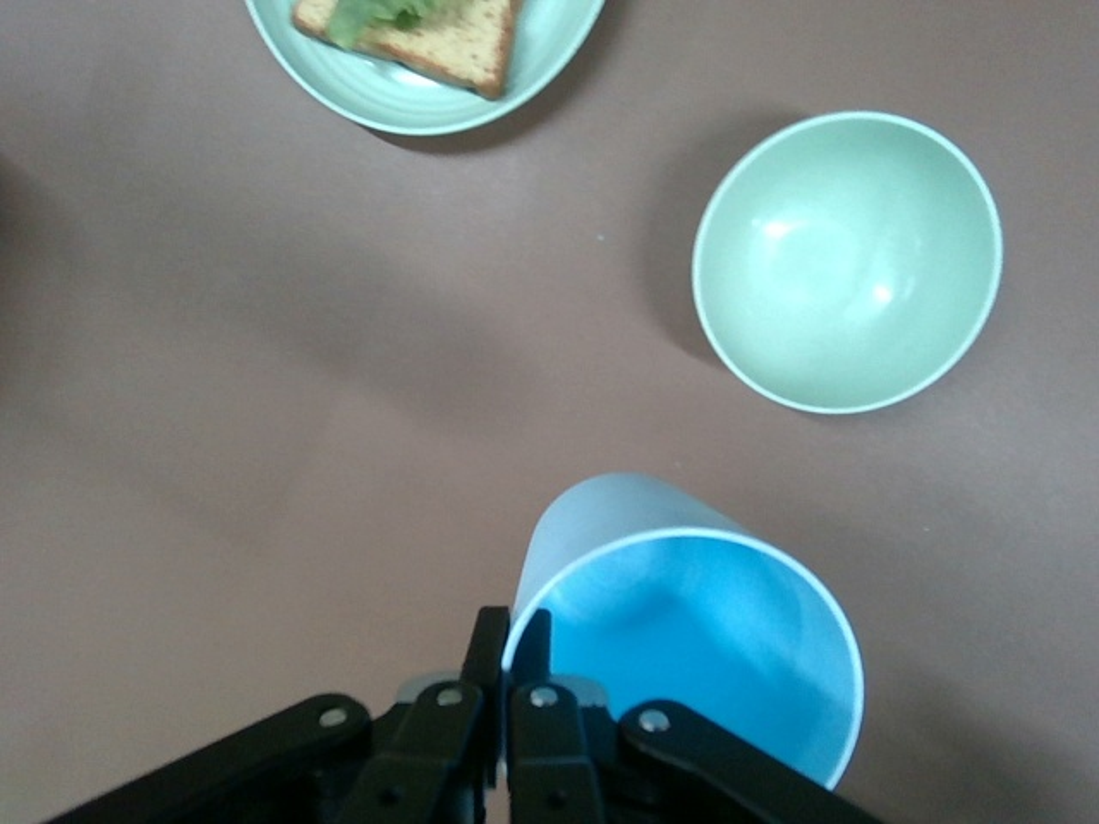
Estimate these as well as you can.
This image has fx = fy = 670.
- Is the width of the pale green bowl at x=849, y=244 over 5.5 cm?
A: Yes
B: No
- A: Yes
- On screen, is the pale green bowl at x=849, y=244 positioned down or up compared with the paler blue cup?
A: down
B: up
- B: up
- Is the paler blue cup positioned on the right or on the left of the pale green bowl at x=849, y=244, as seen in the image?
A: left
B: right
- A: left
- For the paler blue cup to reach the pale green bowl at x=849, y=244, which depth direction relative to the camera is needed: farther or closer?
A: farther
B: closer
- A: farther
